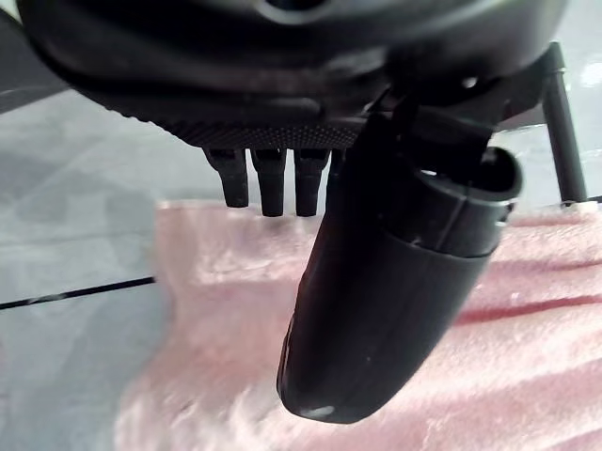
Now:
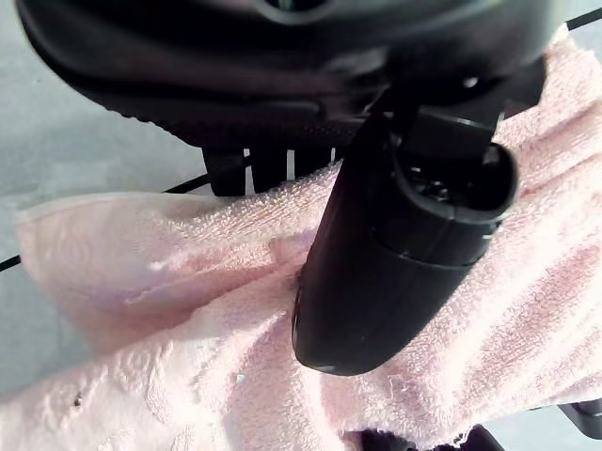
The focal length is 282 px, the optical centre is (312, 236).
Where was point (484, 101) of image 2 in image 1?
on the gripper
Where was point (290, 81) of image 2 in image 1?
on the gripper
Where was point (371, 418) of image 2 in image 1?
out of view
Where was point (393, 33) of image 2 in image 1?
on the gripper
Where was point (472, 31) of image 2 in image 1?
on the gripper
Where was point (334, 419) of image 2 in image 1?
out of view
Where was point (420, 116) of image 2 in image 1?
on the gripper
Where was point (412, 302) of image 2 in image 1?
on the gripper
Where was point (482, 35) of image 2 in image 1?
on the gripper
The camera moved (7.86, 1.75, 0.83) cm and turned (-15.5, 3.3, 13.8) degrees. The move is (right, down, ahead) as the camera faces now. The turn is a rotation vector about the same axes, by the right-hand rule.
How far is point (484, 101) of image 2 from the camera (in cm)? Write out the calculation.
Match in image 1: it moves with the camera, so can't triangulate
Depth ≈ 4.9 cm
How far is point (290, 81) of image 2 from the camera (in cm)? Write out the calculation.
Match in image 1: it moves with the camera, so can't triangulate
Depth ≈ 5.0 cm
